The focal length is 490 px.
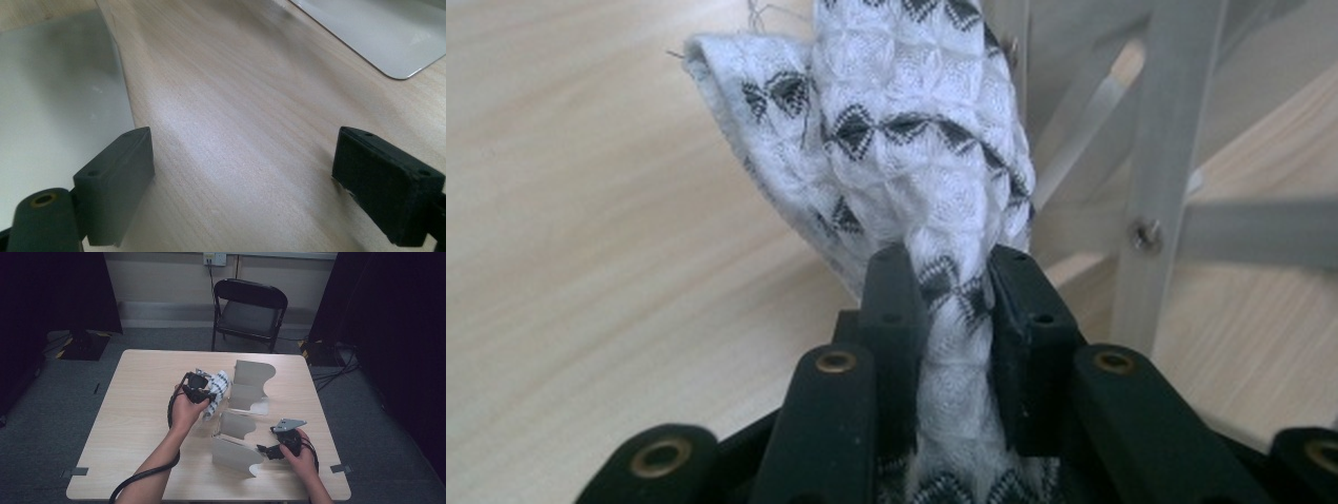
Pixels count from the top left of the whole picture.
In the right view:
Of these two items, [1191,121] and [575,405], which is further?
[575,405]

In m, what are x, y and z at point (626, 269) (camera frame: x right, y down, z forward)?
(-0.109, 0.007, 0.201)

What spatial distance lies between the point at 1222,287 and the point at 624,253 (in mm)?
270

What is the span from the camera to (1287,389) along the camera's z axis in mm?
207

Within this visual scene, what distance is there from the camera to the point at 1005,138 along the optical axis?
101 mm

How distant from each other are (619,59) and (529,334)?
0.15 m

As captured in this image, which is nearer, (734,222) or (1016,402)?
(1016,402)

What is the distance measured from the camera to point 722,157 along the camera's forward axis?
23.1cm

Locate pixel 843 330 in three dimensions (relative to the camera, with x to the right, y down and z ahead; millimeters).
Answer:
(-8, 14, 86)

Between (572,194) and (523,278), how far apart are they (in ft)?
0.14

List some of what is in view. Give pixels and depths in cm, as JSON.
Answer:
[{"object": "patterned cloth", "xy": [908, 133], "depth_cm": 9.5}]

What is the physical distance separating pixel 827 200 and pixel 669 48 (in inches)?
7.94

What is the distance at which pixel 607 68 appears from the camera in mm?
248

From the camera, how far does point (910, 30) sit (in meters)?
0.10

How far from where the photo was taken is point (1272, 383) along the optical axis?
20.7 centimetres

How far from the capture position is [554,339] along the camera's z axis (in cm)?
18.6

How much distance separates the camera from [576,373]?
0.595 feet

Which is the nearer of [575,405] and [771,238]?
[575,405]
